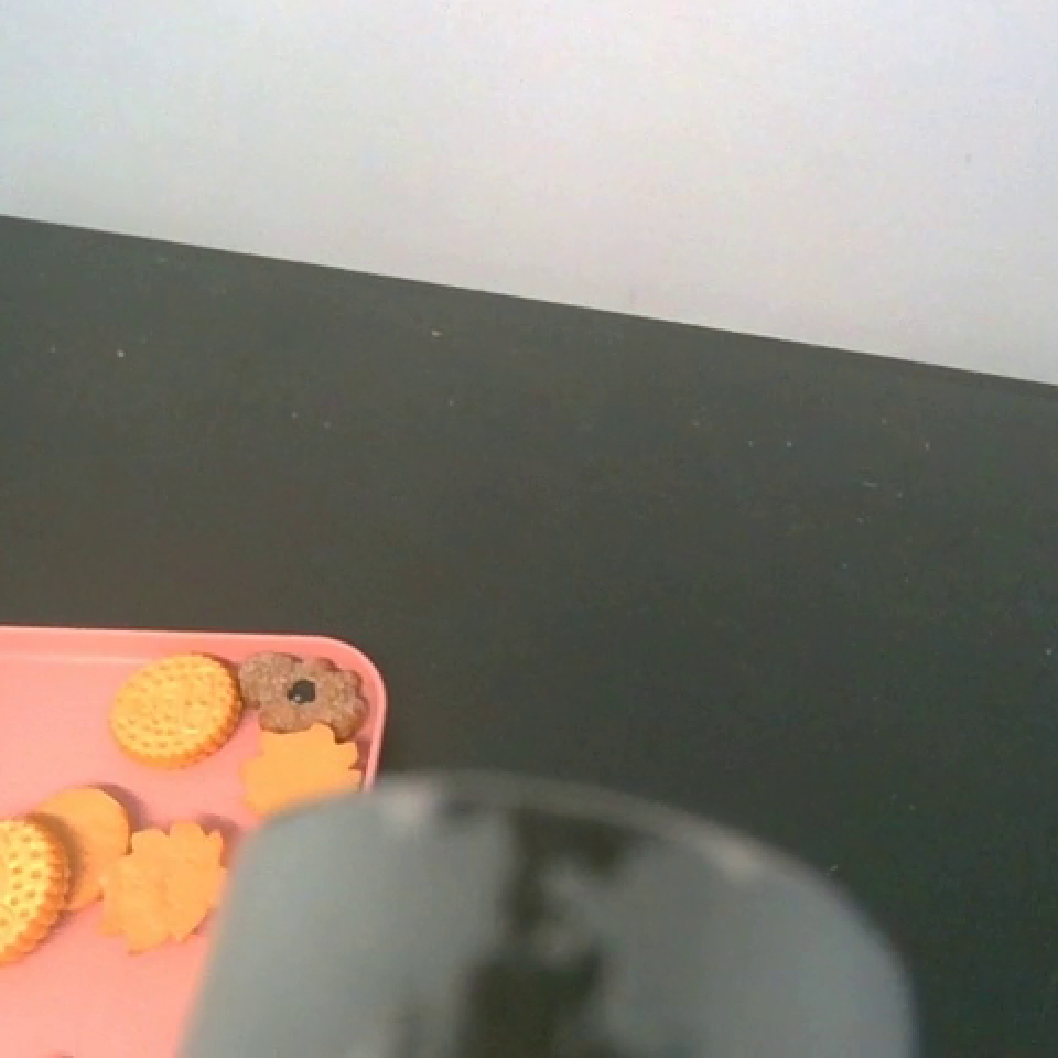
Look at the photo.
Which way must the camera pan, left or right, for the orange cookie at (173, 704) to leave the frame without ever passing the middle? -> Right
If I poke the orange cookie on its left side, will it slide toward the centre of the photo? -> Yes
